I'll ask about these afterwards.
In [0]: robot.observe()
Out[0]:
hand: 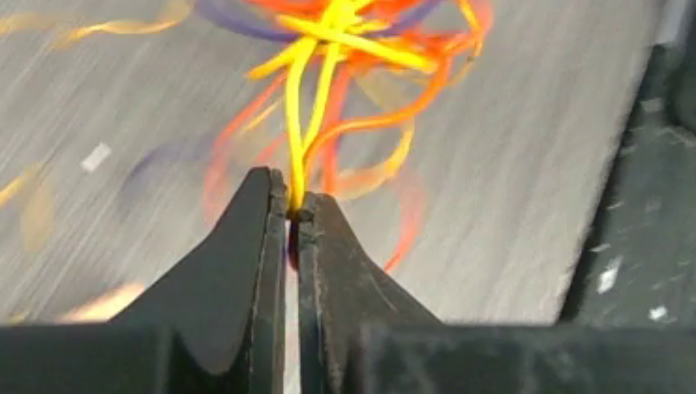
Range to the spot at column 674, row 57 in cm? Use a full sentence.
The camera depth at the spot at column 674, row 57 is 41.0 cm.
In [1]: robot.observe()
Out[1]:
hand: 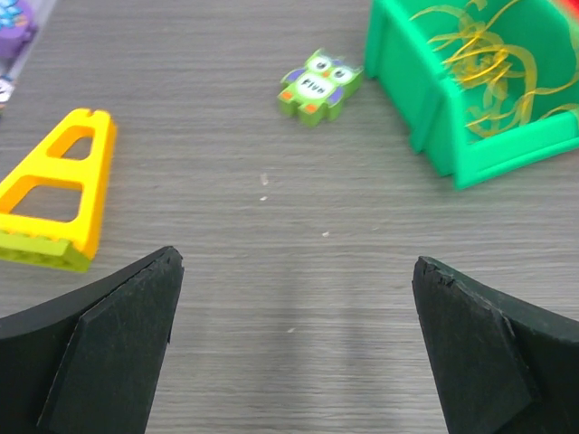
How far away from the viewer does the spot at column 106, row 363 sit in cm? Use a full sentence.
The distance between the lens and the spot at column 106, row 363 is 9.6 cm.
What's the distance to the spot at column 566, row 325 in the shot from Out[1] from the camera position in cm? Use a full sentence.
Along the camera's viewing axis, the spot at column 566, row 325 in the shot from Out[1] is 8.0 cm out.
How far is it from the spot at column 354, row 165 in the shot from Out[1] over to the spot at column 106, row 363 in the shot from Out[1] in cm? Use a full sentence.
The distance of the spot at column 354, row 165 in the shot from Out[1] from the spot at column 106, row 363 in the shot from Out[1] is about 24.9 cm.
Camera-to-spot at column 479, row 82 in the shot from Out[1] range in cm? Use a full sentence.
The z-distance from the camera to the spot at column 479, row 82 in the shot from Out[1] is 32.0 cm.
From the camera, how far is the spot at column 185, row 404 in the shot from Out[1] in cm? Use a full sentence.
Seen from the camera, the spot at column 185, row 404 in the shot from Out[1] lies at a depth of 23.5 cm.
